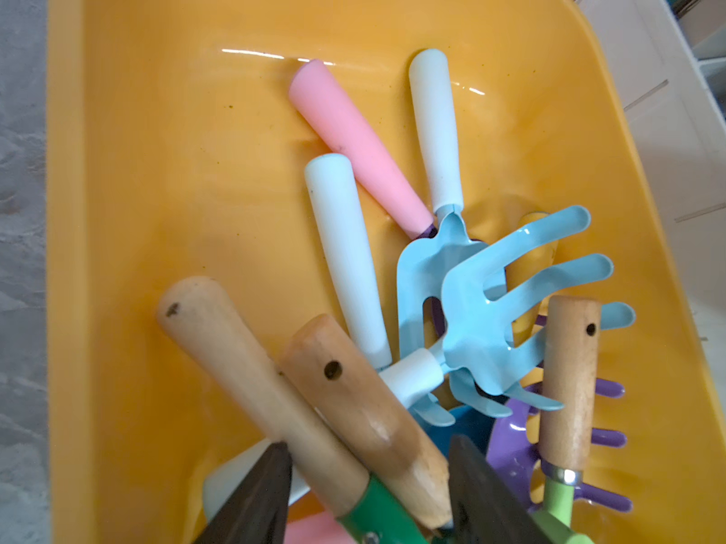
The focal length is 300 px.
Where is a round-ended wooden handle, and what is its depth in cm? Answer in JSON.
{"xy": [323, 363], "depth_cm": 9.4}
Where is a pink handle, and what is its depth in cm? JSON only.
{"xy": [317, 95], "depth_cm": 14.1}
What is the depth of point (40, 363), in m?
0.118
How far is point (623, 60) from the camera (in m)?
0.194
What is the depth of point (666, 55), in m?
0.178
